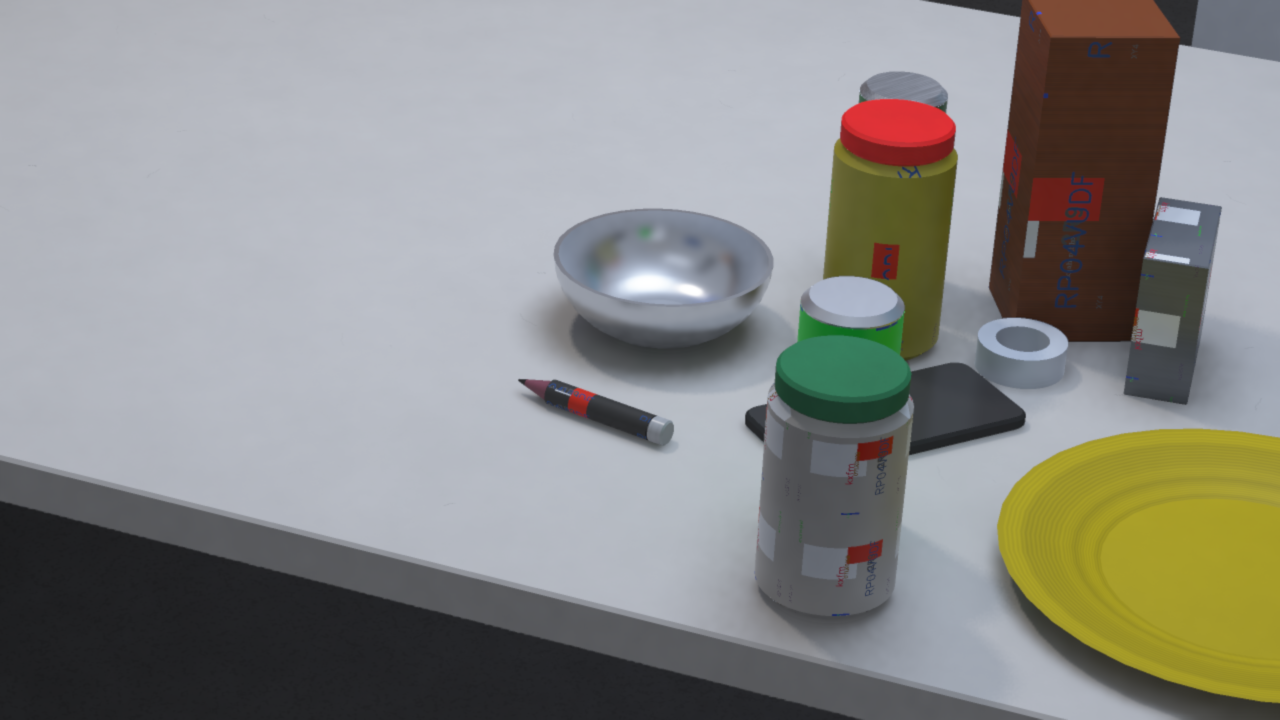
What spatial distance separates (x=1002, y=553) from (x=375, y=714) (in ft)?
3.340

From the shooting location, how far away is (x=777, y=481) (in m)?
1.323

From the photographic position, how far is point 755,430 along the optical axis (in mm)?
1505

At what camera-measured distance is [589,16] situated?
2.059m

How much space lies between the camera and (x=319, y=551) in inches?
55.22

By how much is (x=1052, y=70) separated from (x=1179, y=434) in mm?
220

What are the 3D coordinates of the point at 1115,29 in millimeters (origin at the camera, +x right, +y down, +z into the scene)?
(272, -189, 1538)

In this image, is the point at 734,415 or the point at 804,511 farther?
the point at 734,415

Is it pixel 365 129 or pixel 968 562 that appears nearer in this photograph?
pixel 968 562

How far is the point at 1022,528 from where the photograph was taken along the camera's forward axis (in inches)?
55.41

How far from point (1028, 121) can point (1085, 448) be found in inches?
8.38

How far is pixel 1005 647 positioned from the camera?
133.6 cm

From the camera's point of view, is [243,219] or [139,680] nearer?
[243,219]

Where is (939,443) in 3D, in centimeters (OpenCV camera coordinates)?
(16.7, 4.7, 150.2)

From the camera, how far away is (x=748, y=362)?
1.584 metres

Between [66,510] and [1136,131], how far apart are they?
64.3 centimetres

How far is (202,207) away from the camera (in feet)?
5.695
